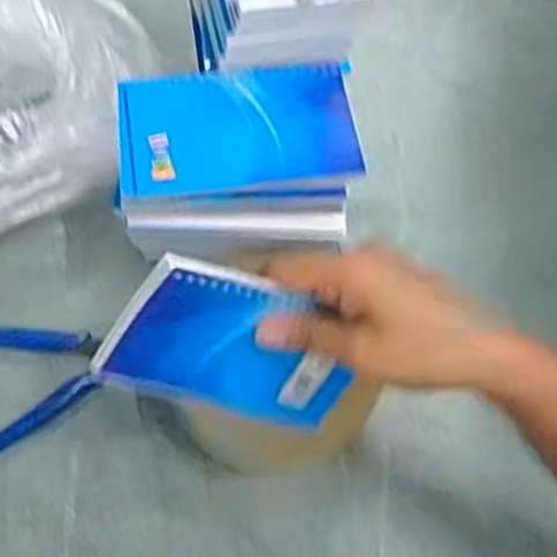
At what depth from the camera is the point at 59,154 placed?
0.493 m

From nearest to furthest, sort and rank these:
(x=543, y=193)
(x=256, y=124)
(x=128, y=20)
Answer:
(x=256, y=124) < (x=128, y=20) < (x=543, y=193)

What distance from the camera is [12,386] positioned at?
0.494 meters

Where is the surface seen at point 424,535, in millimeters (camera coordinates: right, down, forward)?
(86, 155, 491)

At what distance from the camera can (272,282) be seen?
370 mm

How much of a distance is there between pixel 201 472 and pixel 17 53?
0.312 metres

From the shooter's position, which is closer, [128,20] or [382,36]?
[128,20]

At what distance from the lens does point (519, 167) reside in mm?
631

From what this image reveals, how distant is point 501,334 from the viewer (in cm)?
37.2

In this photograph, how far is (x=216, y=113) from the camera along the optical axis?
0.464 metres

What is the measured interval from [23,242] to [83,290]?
58 mm

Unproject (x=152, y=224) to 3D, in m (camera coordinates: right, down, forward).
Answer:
(-0.075, -0.032, 0.457)

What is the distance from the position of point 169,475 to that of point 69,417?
74 mm

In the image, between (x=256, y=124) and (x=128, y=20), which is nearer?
(x=256, y=124)

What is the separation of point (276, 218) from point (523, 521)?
9.35 inches

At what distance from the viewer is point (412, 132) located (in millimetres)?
627

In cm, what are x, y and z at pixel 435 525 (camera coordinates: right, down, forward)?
(9.3, 14.9, 49.5)

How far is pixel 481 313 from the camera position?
374mm

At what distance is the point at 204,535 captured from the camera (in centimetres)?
47.9

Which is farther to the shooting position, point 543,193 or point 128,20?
point 543,193

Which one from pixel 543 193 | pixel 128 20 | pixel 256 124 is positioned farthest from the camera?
pixel 543 193

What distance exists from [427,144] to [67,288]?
0.298 m

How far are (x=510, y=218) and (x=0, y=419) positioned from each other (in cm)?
38.9
